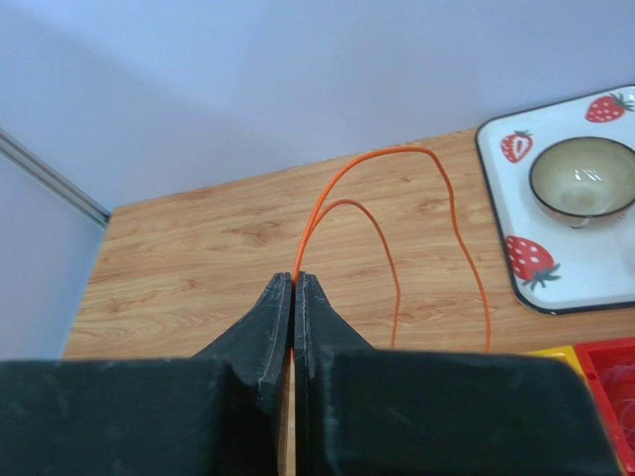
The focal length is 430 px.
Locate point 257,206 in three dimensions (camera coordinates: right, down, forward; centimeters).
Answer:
(-12.1, -6.3, 85.1)

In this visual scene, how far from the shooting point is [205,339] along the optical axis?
0.731m

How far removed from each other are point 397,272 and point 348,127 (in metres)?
0.282

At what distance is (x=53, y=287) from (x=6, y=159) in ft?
0.910

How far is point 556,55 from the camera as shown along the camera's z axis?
0.643 m

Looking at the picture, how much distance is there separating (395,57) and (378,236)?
11.02 inches

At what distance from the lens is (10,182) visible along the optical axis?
82.2 centimetres

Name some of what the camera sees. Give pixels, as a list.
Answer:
- thin orange cable [451, 196]

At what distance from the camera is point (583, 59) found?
2.131 ft

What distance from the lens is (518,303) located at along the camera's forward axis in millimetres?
587

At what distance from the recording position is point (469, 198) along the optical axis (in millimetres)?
697

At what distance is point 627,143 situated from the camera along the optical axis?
2.130 ft

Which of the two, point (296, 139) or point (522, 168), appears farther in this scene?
point (296, 139)

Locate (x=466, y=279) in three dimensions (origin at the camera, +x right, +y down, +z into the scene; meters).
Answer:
(0.214, 0.060, 0.628)

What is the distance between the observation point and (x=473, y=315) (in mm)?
599

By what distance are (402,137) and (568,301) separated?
1.276 feet

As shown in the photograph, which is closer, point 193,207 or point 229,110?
point 229,110
